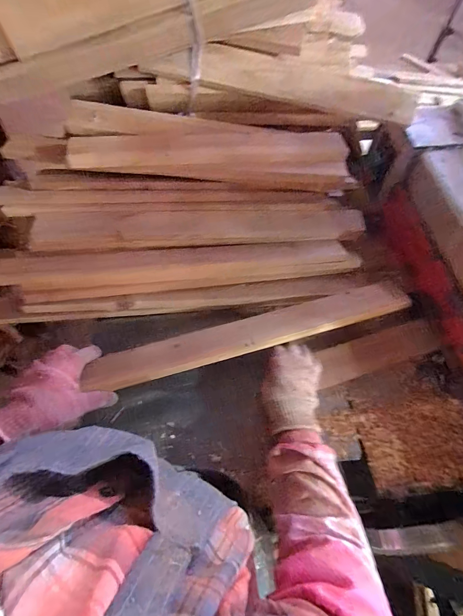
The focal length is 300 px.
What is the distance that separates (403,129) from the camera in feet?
1.90

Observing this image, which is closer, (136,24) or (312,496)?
(312,496)

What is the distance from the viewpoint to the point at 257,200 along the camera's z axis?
575mm

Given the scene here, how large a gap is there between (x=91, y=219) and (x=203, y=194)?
204 millimetres

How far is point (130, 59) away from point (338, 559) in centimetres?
69.8

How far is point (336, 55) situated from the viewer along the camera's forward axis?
1.821 ft

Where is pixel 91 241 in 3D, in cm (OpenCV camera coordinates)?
(-24.9, -11.9, 54.7)

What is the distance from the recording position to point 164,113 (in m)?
0.58

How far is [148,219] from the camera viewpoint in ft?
1.81

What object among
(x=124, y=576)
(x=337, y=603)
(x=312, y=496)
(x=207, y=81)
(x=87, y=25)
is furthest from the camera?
(x=207, y=81)

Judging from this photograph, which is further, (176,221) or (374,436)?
(176,221)

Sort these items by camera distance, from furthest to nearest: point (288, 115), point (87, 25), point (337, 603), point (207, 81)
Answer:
point (288, 115), point (207, 81), point (87, 25), point (337, 603)

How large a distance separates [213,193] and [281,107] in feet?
0.72

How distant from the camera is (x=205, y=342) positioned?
0.49 m

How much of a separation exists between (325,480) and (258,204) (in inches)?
18.10

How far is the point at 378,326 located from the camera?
0.55 metres

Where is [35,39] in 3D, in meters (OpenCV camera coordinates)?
(-0.268, -0.368, 0.426)

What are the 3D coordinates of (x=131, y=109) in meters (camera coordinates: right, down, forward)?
(-0.187, -0.370, 0.576)

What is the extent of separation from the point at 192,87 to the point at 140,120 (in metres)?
0.11

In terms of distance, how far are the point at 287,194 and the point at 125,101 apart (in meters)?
0.36

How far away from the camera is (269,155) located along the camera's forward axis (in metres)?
0.55

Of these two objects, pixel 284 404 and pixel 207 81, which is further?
pixel 207 81

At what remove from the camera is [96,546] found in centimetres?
18.8
